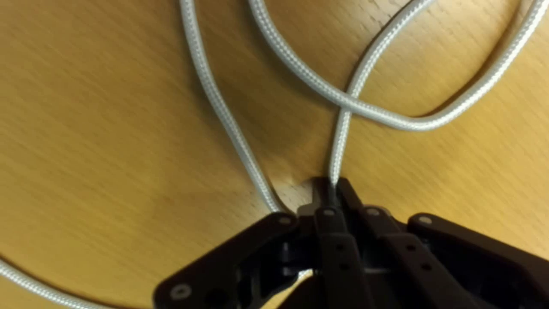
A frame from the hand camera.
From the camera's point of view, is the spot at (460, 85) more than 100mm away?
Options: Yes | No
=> Yes
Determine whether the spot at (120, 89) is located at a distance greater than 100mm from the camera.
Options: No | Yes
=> Yes
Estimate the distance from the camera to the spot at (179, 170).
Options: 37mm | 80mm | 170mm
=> 170mm
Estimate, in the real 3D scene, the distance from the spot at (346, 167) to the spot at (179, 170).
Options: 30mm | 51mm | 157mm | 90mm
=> 90mm
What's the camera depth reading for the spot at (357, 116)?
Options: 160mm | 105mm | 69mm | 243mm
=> 160mm
